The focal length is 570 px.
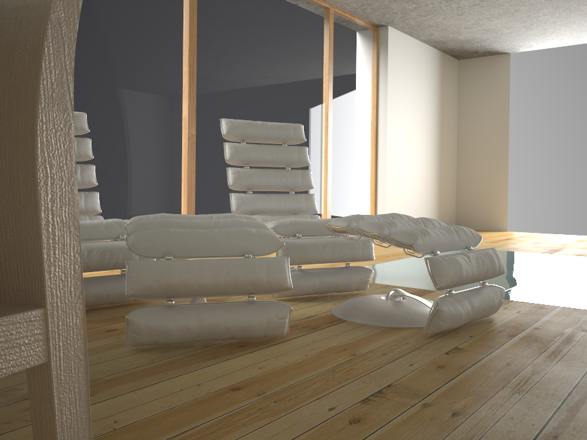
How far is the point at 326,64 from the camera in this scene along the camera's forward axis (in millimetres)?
5796

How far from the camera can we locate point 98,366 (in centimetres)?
176

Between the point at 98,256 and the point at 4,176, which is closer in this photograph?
the point at 4,176

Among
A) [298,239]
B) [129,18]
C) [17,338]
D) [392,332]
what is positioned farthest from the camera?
[129,18]

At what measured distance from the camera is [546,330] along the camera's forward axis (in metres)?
2.26

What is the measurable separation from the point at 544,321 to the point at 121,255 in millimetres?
1847

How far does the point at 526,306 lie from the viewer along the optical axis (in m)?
2.72

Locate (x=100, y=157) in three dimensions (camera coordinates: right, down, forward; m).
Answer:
(-1.28, -0.41, 3.80)

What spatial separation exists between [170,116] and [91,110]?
2.14ft

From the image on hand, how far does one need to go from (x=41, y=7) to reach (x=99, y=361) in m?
1.50

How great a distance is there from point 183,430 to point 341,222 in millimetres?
1269

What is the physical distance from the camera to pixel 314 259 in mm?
2798

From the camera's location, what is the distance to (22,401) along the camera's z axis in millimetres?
1478

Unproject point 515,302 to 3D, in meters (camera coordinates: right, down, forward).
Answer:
(1.10, 0.41, 2.83)

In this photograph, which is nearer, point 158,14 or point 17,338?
point 17,338

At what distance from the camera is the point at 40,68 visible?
1.63ft

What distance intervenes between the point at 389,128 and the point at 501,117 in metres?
2.17

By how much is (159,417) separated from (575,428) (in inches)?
38.2

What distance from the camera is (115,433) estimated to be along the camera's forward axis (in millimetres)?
1291

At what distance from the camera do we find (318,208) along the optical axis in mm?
5794

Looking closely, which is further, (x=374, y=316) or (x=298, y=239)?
(x=298, y=239)

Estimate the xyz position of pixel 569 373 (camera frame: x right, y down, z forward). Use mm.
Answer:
(833, 463, 1727)

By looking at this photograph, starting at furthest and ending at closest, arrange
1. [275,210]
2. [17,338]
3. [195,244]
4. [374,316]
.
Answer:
[275,210]
[374,316]
[195,244]
[17,338]
